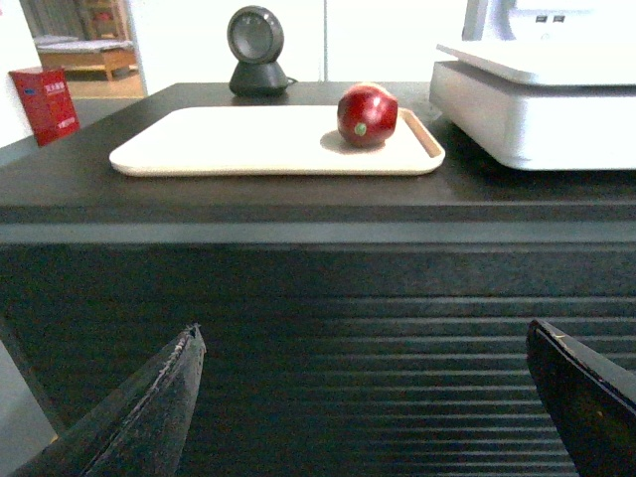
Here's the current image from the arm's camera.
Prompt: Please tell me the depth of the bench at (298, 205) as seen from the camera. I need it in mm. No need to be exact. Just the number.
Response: 304

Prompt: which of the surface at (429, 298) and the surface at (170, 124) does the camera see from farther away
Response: surface at (170, 124)

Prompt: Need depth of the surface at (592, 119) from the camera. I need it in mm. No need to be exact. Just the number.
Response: 293

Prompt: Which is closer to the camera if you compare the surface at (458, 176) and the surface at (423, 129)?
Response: surface at (458, 176)

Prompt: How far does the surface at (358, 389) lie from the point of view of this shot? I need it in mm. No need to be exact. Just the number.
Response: 385

